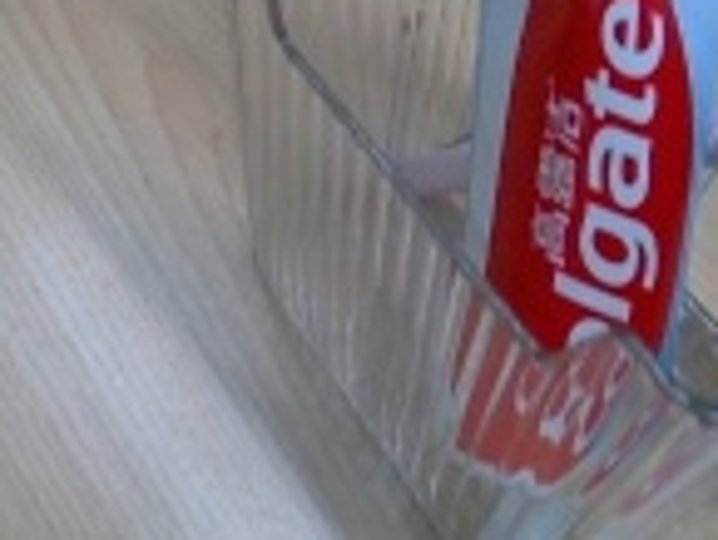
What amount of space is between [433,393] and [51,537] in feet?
0.270

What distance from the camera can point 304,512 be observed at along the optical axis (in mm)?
214

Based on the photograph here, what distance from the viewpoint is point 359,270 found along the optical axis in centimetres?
18.4

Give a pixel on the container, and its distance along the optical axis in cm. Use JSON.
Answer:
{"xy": [363, 265], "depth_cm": 18.2}

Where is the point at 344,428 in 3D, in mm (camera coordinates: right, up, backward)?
(-4, -33, -225)

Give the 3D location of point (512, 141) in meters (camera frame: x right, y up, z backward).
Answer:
(0.024, 0.020, -0.175)

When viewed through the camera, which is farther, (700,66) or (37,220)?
(37,220)

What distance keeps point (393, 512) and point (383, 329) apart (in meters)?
0.044

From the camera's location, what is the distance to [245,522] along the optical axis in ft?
0.696

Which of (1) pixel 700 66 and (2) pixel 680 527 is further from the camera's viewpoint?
(2) pixel 680 527

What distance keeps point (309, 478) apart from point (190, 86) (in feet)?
0.351

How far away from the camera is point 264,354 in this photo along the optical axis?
23.1cm

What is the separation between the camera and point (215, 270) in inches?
9.53

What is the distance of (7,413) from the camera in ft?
0.720

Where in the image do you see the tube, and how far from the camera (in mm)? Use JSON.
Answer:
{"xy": [586, 116], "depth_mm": 163}

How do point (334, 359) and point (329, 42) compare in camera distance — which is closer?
point (329, 42)

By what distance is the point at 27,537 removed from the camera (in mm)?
206

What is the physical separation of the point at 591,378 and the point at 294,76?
6.4 centimetres

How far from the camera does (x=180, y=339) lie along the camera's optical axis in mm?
232
